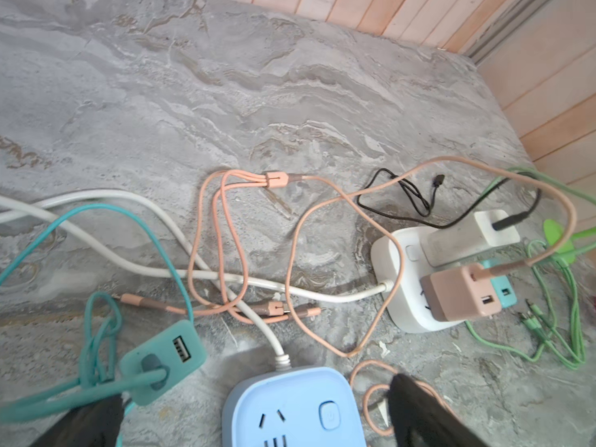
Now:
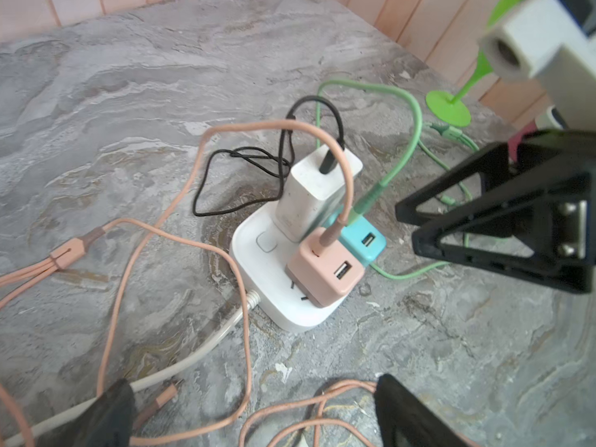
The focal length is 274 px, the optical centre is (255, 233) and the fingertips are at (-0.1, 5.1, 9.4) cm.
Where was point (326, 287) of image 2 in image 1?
[469, 304]
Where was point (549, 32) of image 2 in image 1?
out of view
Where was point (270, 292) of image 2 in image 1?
[405, 289]
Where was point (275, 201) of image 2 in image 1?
[436, 228]
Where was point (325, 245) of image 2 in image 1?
[482, 276]
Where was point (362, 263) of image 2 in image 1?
[500, 303]
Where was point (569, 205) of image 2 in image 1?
out of view
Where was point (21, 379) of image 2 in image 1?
[228, 243]
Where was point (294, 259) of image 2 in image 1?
[444, 275]
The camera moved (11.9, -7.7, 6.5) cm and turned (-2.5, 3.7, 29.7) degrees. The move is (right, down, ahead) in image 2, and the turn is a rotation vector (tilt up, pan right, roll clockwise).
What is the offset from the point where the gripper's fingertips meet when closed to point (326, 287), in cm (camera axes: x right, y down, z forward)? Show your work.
Match in image 1: (469, 304)
Lens distortion: small
Without the rotation = (469, 304) rotated by (2.5, -3.7, -29.7) degrees = (446, 184)
Disparity in x = 446 - 326 = 120 px
Pixels from centre = 446 - 255 = 191 px
Depth = (focal length * move right - pixels from centre * move ahead) / disparity = (274 * 11.9 - 191 * 6.5) / 120 = (3260.6 - 1241.5) / 120 = 2019.1 / 120 = 16.8 cm
Right of the camera: about 4.4 cm
Down from the camera: about 3.1 cm
From the fingertips = (right, down, depth) - fingertips = (4.4, 3.1, 16.8) - (-0.1, 5.1, 9.4) = (4.5, -2.0, 7.4) cm
Would the fingertips close on that exact spot? no
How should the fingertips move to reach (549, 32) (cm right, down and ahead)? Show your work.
Match in image 1: out of view, so can't triangulate
Estimated depth: about 13.1 cm
Right of the camera: about 14.1 cm
Down from the camera: about -9.0 cm
From the fingertips = (right, down, depth) - fingertips = (14.1, -9.0, 13.1) - (-0.1, 5.1, 9.4) = (14.2, -14.1, 3.7) cm
Would the fingertips close on that exact spot? no
